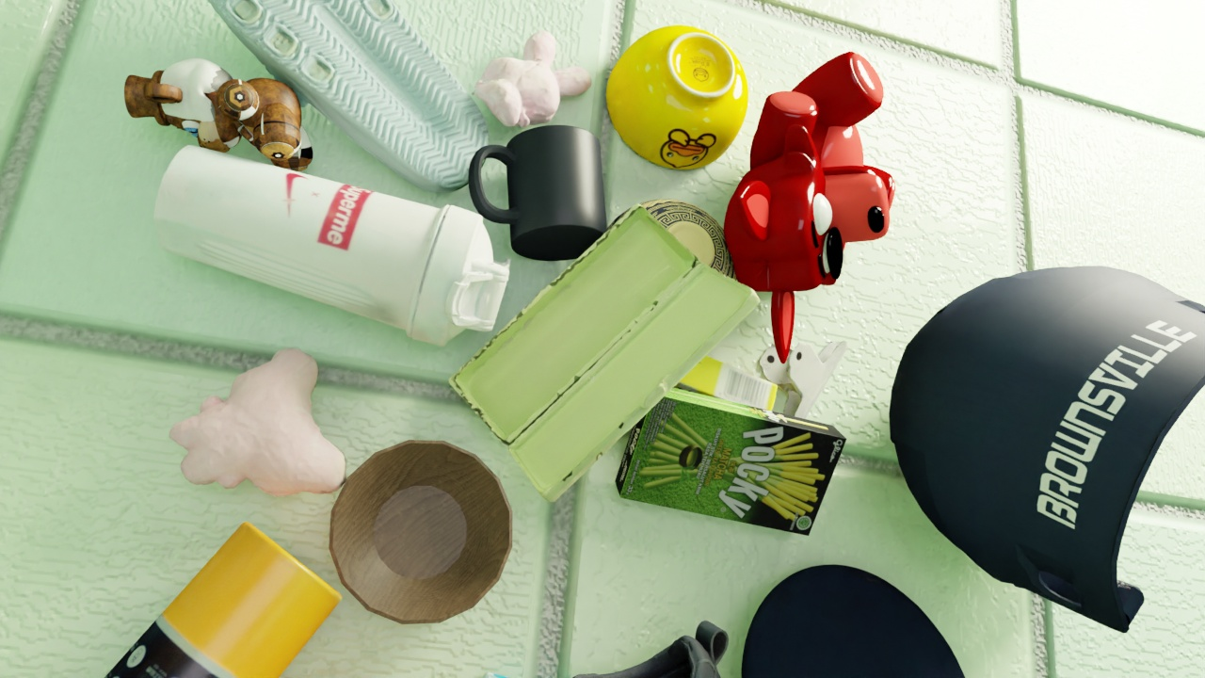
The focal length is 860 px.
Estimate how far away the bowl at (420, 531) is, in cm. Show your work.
Opposite edges: (420, 440), (420, 624)
Actual size ≈ 12.1 cm
Size in pixels = 624 − 440 = 184 px
Distance = focal length × actual size ÷ size in pixels = 860 × 12.1 ÷ 184 = 56.6 cm
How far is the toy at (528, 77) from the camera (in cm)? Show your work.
Opposite edges: (479, 99), (554, 36)
Actual size ≈ 7.6 cm
Size in pixels = √((554 − 479)² + (99 − 36)²) = 98 px
Distance = focal length × actual size ÷ size in pixels = 860 × 7.6 ÷ 98 = 66.7 cm
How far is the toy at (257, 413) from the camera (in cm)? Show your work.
Opposite edges: (180, 465), (346, 463)
Actual size ≈ 10.5 cm
Size in pixels = √((346 − 180)² + (465 − 463)²) = 166 px
Distance = focal length × actual size ÷ size in pixels = 860 × 10.5 ÷ 166 = 54.4 cm
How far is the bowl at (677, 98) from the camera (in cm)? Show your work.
Opposite edges: (677, 25), (677, 169)
Actual size ≈ 11.7 cm
Size in pixels = 169 − 25 = 144 px
Distance = focal length × actual size ÷ size in pixels = 860 × 11.7 ÷ 144 = 69.9 cm
